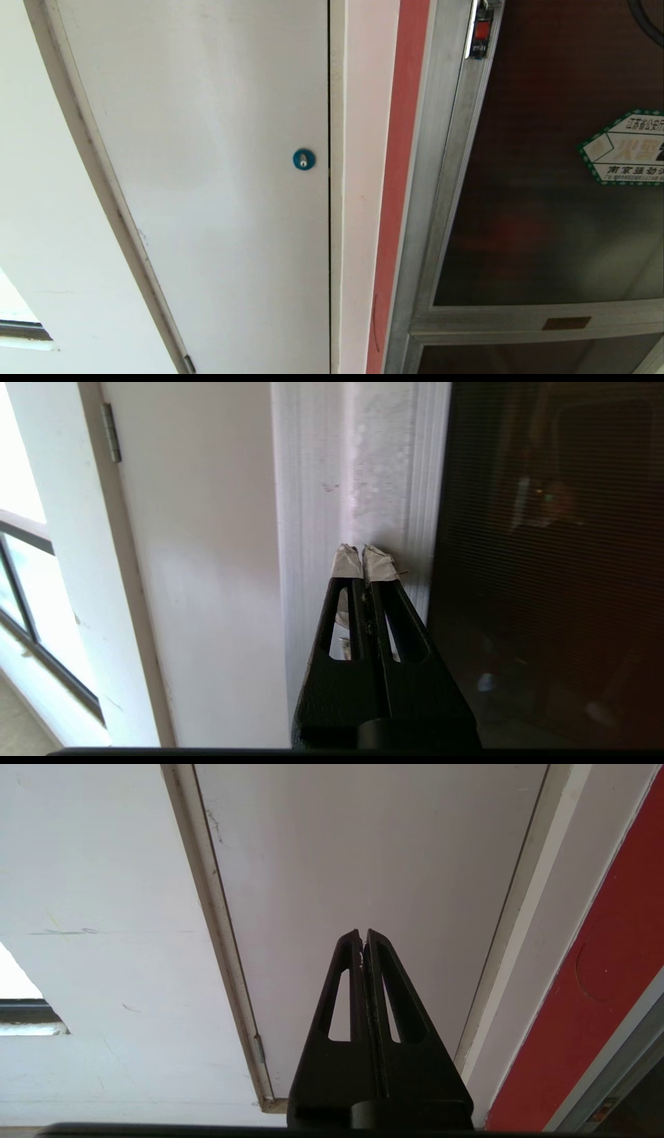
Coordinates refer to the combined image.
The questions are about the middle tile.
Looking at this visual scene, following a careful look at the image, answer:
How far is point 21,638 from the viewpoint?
1720 millimetres

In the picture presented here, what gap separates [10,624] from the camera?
1.795 metres

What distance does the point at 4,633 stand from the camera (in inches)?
70.36
